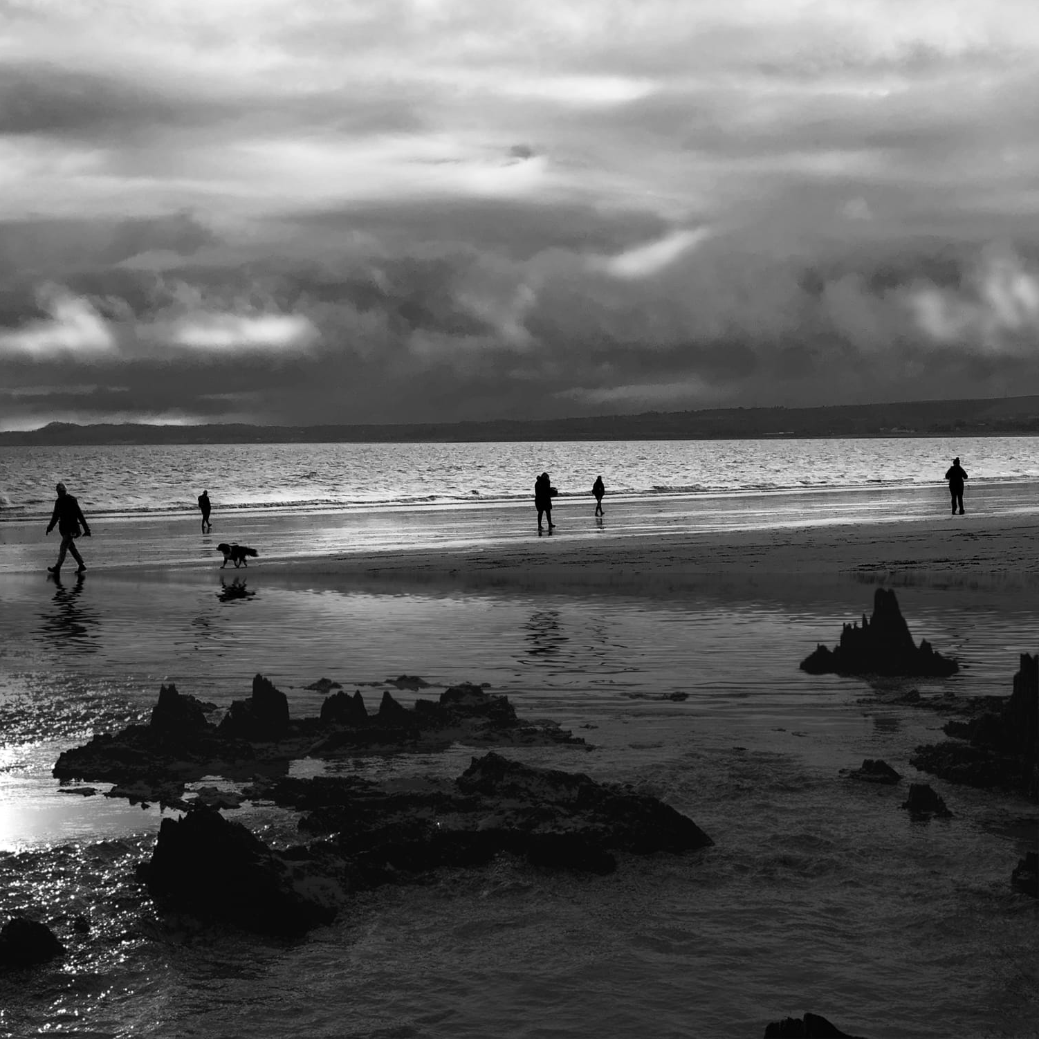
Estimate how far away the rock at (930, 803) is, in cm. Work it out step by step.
Edge pixels: (901, 806), (947, 806)
Actual span ~ 33.1 cm
Apparent span = 947 - 901 = 46 px
Focal length ~ 1330 px
Distance from the camera = focal length * actual span / apparent span = 1330 * 33.1 / 46 = 957.0 cm
